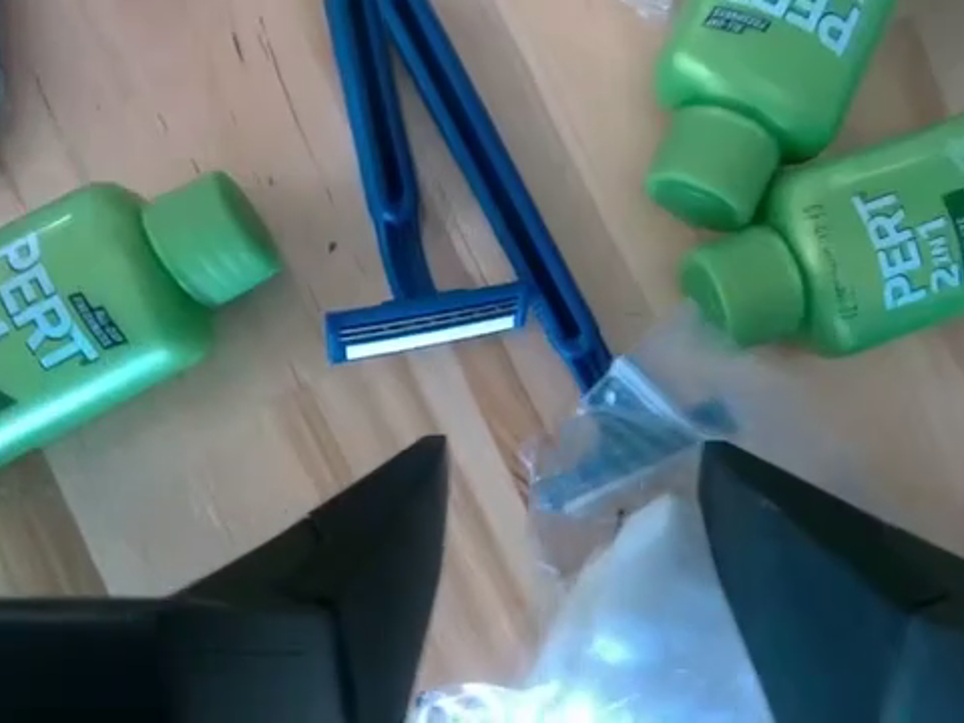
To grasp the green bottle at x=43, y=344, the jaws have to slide left.
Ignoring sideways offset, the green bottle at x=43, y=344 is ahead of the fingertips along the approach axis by 0.014 m.
